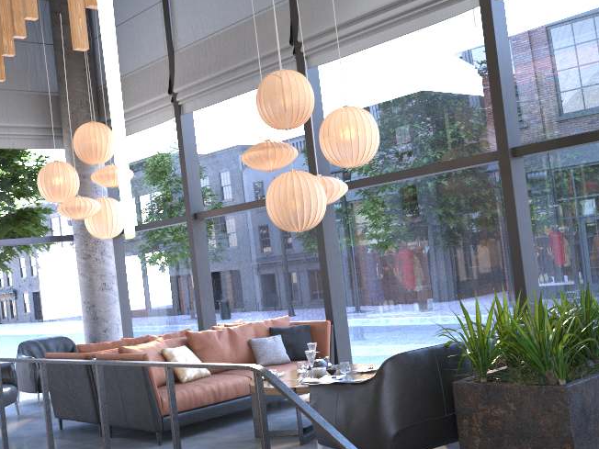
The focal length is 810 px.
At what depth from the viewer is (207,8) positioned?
906 cm

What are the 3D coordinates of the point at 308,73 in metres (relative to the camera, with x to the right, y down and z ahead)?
(0.08, -1.47, 8.05)

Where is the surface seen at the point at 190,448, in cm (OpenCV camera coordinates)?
(-84, 172, 617)

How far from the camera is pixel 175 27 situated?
9.50 m

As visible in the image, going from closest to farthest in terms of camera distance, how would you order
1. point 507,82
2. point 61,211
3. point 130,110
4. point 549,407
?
1. point 549,407
2. point 507,82
3. point 61,211
4. point 130,110

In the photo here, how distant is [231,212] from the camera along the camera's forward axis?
8984 millimetres

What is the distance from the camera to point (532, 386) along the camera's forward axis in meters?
4.42

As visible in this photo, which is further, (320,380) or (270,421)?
(270,421)

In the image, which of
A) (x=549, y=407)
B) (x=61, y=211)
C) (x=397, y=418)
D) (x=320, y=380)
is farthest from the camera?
(x=61, y=211)

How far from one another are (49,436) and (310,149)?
3.81 m

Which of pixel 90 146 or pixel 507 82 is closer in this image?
pixel 507 82

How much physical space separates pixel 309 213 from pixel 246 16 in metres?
3.29

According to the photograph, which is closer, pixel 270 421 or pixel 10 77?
pixel 270 421

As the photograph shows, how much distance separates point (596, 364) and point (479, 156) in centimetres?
249

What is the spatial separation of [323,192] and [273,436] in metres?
1.94

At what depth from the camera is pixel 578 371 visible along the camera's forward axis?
16.3 ft

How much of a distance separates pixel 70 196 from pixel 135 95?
5.82 feet

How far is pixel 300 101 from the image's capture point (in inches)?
251

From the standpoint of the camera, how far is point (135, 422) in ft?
21.4

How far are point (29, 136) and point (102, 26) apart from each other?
321 inches

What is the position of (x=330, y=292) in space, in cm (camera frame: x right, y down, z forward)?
(29, 66, 792)

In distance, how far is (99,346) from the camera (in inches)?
287

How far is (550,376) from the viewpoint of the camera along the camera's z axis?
4407 mm
